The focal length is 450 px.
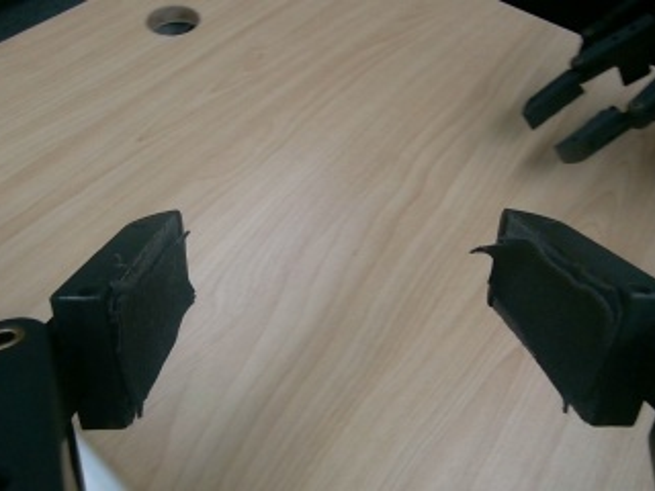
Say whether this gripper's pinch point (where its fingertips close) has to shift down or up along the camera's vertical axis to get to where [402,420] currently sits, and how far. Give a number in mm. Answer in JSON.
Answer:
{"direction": "down", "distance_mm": 86}

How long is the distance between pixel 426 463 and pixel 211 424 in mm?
113

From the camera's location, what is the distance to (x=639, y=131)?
14.82 inches

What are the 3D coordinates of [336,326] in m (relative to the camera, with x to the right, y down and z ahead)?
(0.005, 0.048, 0.264)

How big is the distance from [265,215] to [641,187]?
0.285 metres

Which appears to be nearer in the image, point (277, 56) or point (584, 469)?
point (584, 469)

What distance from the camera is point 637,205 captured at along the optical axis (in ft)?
1.095

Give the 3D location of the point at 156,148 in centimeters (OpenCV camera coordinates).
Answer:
(-12.8, -7.3, 32.7)

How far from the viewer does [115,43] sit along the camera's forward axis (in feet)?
1.277

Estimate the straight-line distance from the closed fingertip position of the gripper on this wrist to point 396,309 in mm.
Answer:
166

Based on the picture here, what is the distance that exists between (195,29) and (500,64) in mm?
284

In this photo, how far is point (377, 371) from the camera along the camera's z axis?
9.92 inches

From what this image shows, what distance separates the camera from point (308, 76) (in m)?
0.383

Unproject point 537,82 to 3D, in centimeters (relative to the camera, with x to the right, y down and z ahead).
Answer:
(18.7, -14.5, 40.2)

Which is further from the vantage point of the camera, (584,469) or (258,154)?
(258,154)

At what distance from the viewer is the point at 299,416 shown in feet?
0.773

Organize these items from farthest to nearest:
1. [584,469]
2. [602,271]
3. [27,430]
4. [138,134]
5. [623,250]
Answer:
[138,134], [623,250], [584,469], [602,271], [27,430]

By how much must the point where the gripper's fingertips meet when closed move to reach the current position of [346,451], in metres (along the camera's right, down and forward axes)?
(0.005, 0.098, 0.115)

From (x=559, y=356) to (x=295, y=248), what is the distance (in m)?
0.218

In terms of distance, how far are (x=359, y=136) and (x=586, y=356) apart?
0.962 feet

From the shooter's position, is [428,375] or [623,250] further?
[623,250]

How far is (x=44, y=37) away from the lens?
387 millimetres

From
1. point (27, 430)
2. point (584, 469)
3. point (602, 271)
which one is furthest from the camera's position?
point (584, 469)

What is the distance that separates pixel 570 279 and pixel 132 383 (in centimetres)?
7.7

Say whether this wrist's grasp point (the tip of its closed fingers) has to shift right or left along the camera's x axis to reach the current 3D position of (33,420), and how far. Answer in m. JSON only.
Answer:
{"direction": "left", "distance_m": 0.040}

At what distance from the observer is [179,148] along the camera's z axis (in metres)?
0.329

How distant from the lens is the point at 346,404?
241mm
